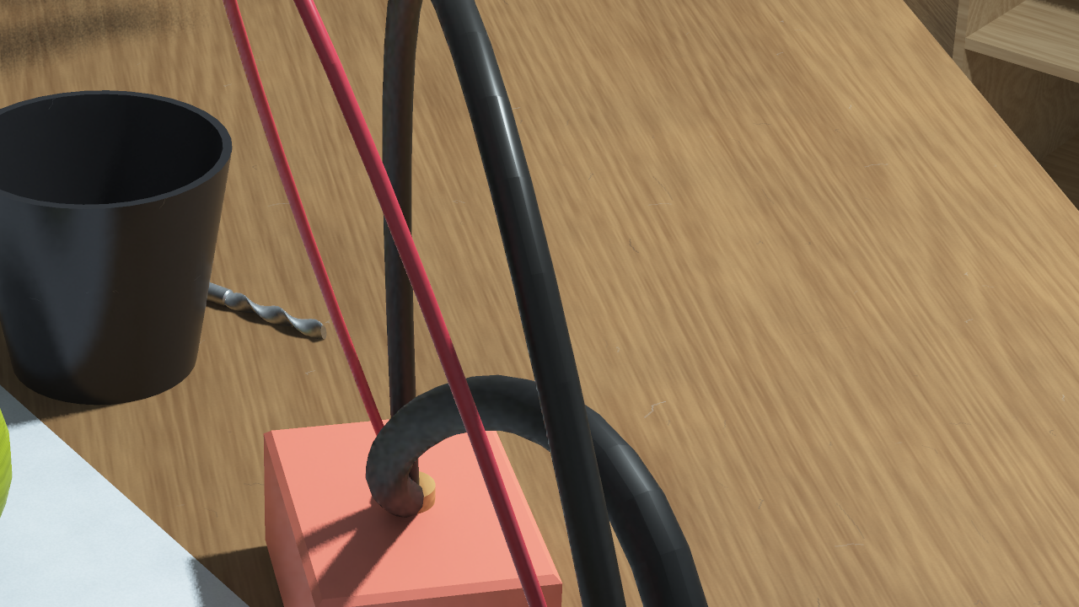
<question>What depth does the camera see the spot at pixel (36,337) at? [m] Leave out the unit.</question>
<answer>0.902</answer>
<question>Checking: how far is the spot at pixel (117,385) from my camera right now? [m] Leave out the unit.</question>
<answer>0.910</answer>
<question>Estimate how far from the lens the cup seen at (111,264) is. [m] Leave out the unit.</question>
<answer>0.880</answer>
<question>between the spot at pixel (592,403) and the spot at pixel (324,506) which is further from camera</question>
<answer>spot at pixel (592,403)</answer>
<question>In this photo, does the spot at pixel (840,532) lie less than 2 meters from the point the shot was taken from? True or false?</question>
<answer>true</answer>
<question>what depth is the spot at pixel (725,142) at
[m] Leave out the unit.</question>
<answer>1.103</answer>
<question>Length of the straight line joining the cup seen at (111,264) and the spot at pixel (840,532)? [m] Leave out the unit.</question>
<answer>0.240</answer>
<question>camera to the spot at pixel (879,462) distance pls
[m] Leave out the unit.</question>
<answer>0.900</answer>
